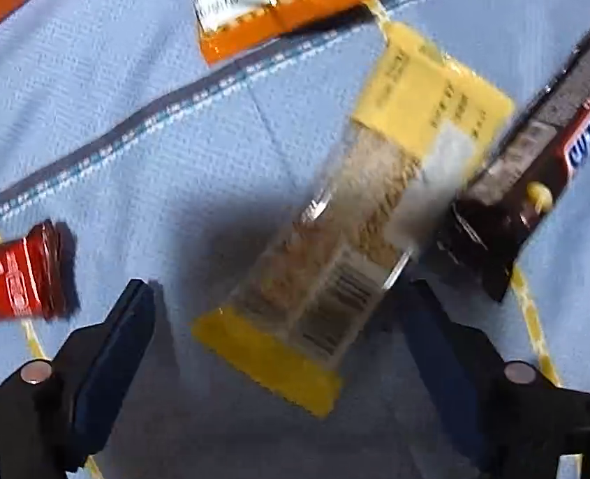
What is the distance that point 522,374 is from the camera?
0.074 metres

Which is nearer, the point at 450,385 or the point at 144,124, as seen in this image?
the point at 450,385

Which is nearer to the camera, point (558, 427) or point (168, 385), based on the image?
point (558, 427)

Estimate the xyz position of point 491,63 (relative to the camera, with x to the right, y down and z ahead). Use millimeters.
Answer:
(65, -55, 121)

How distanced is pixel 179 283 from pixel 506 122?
112 mm

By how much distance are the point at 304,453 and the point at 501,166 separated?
4.07 inches

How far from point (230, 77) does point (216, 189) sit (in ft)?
0.115

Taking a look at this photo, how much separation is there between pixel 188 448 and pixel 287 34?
0.137 meters

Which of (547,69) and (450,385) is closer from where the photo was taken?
(450,385)

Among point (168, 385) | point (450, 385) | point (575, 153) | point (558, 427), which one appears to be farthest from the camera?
point (168, 385)

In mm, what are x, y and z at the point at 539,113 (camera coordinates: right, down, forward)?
(77, -37, 114)

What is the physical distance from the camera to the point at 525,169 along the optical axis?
105mm

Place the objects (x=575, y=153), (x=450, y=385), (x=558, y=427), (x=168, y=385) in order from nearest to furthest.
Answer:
(x=558, y=427) < (x=450, y=385) < (x=575, y=153) < (x=168, y=385)

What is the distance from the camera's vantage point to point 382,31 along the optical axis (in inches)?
4.83

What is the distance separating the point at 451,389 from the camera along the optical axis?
79 mm

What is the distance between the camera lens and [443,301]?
121 mm

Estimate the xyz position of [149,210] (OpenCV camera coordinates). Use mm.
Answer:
(-44, -8, 125)

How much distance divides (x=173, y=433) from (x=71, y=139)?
0.336ft

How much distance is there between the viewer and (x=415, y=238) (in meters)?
0.112

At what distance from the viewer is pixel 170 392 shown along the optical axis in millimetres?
125

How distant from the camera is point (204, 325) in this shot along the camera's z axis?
11.9 centimetres

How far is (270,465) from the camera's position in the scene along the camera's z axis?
0.403 ft

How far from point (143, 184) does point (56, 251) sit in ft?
0.120
